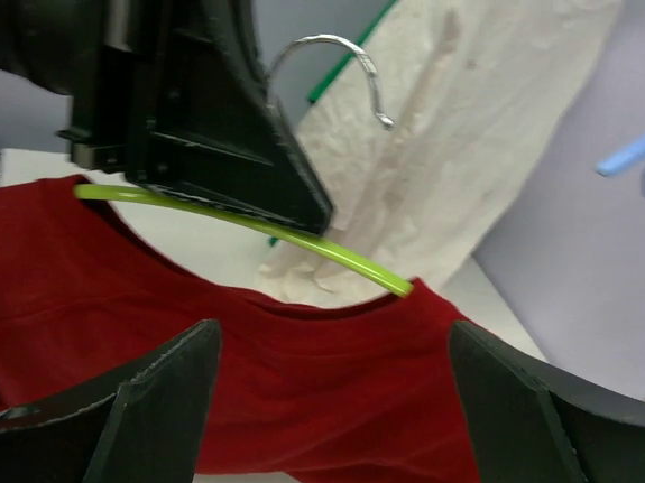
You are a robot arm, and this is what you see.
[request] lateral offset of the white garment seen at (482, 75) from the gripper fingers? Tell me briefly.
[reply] I'd say 5.8 in right.
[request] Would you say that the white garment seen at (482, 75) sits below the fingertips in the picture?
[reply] No.
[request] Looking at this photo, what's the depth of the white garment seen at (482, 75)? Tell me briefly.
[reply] Roughly 17.0 in.
